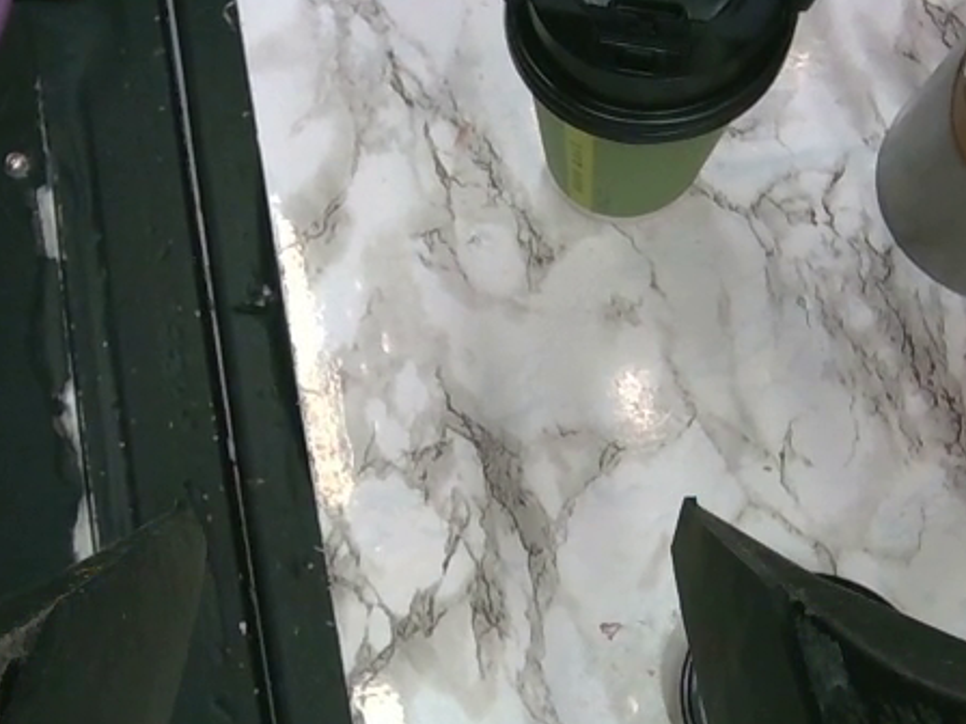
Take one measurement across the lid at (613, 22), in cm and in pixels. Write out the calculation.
True size: about 8.4 cm
Edges: (507, 22), (794, 22)
Size in the image = 794 - 507 = 287 px
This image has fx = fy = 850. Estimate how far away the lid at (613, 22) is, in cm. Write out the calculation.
Distance = focal length * true size / size in the image = 850 * 8.4 / 287 = 24.9 cm
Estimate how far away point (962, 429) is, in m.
0.335
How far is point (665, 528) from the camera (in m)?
0.340
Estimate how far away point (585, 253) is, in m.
0.361
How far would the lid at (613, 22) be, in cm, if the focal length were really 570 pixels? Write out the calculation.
Distance = focal length * true size / size in the image = 570 * 8.4 / 287 = 16.7 cm
